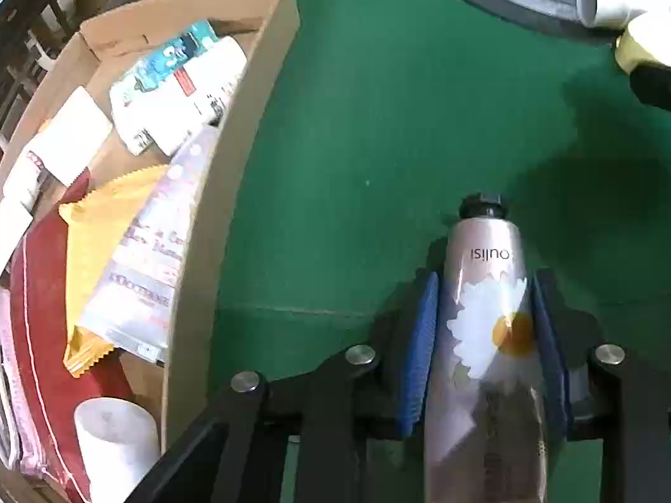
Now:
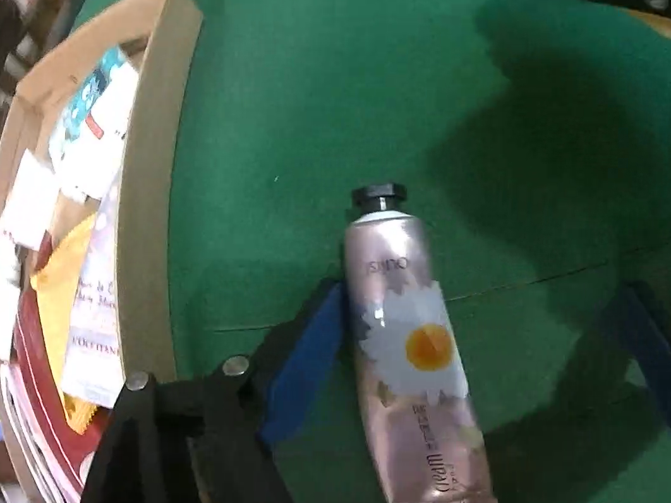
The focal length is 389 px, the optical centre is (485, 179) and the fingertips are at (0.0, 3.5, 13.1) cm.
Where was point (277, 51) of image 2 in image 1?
[376, 72]
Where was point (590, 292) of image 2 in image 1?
[632, 323]
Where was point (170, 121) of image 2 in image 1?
[258, 105]
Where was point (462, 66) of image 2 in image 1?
[540, 124]
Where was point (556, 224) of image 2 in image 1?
[608, 263]
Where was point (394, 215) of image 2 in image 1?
[499, 221]
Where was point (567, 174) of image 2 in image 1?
[620, 225]
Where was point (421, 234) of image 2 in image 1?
[518, 240]
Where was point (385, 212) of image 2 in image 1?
[492, 218]
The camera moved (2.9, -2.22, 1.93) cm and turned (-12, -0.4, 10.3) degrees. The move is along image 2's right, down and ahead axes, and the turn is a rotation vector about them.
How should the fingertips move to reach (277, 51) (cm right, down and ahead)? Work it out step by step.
Match in image 1: (376, 72)
Lens distortion: too large to triangulate
Estimated depth ≈ 15.2 cm
Right of the camera ≈ -9.4 cm
Down from the camera ≈ -5.8 cm
Offset = (right, down, depth) - fingertips = (-9.4, -5.8, 15.2) - (0.0, 3.5, 13.1) = (-9.4, -9.3, 2.1) cm
Between the fingers? no
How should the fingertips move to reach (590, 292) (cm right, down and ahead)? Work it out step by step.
Match in image 1: (632, 323)
Lens distortion: too large to triangulate
Estimated depth ≈ 12.0 cm
Right of the camera ≈ 3.4 cm
Down from the camera ≈ 3.7 cm
Offset = (right, down, depth) - fingertips = (3.4, 3.7, 12.0) - (0.0, 3.5, 13.1) = (3.4, 0.2, -1.1) cm
Between the fingers? maybe
